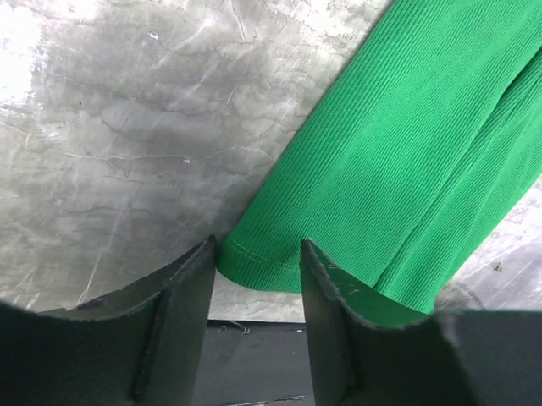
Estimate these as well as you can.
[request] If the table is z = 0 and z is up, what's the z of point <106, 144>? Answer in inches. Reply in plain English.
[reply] Its height is 0.0 inches.
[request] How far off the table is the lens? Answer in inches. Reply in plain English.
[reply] The camera is at 4.8 inches.
